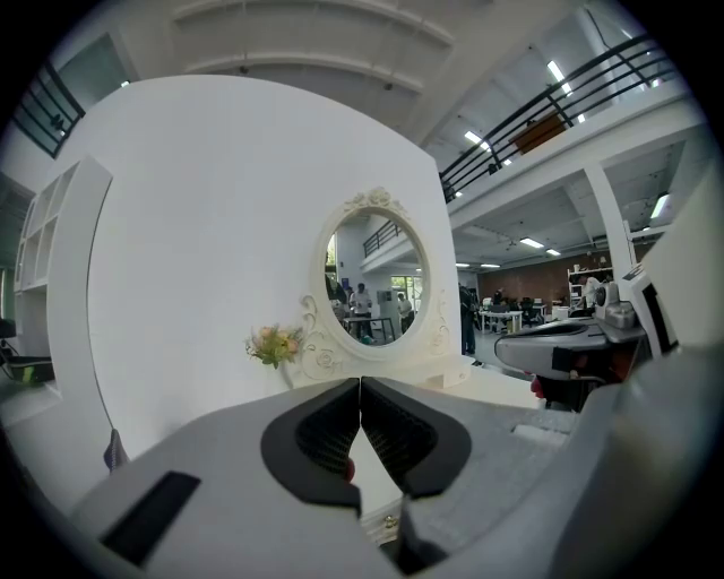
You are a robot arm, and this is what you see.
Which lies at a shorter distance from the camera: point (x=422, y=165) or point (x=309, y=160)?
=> Point (x=309, y=160)
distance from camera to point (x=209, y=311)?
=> 460mm
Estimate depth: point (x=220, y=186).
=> 488mm
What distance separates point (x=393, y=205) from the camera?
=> 689mm
